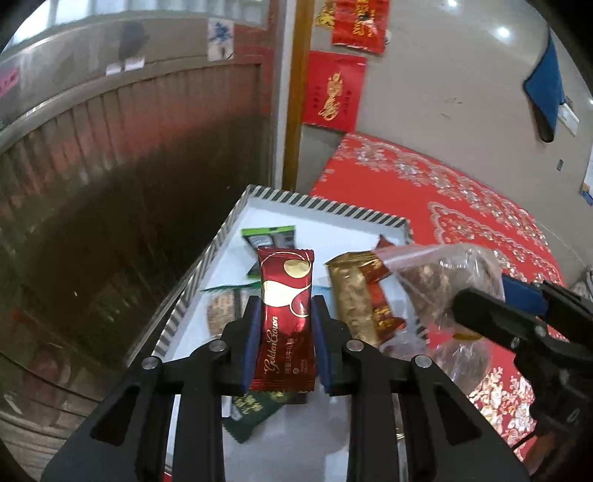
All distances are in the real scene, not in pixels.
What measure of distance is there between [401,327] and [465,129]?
2.332 feet

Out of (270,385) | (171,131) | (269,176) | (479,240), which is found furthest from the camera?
(269,176)

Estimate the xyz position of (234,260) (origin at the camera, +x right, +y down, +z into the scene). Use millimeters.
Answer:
(-58, 19, 257)

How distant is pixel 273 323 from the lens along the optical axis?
0.381 ft

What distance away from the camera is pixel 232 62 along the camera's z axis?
340 mm

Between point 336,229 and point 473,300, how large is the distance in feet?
0.78

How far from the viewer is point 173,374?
2.50 inches

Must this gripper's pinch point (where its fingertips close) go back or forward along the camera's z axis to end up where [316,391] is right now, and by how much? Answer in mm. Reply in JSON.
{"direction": "forward", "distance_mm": 35}

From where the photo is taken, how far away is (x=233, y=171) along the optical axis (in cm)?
52.8

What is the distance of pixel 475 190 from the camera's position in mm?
498

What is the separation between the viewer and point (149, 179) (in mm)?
294

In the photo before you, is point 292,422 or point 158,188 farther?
point 158,188

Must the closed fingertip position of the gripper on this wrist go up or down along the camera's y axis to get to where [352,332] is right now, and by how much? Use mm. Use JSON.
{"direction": "down", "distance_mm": 36}

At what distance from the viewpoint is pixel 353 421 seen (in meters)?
0.05

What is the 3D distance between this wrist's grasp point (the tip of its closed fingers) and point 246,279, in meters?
0.12

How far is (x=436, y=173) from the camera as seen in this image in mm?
516

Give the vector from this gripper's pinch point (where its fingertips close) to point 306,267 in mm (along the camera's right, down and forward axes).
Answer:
(13, -21, 2)

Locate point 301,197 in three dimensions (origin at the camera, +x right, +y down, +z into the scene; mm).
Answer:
(21, -60, 296)

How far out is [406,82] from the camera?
19.30 inches

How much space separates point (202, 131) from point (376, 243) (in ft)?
1.16

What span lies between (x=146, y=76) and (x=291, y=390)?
14.29 inches

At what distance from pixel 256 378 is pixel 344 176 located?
1.308 feet

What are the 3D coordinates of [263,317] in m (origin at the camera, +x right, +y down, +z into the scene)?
(-0.012, 0.039, 0.117)

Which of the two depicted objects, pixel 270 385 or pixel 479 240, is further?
pixel 479 240

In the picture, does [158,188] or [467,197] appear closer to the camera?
[158,188]

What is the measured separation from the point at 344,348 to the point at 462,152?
0.81 m

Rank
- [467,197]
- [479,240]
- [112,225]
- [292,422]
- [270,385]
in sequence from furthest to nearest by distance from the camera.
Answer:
[467,197]
[479,240]
[112,225]
[292,422]
[270,385]
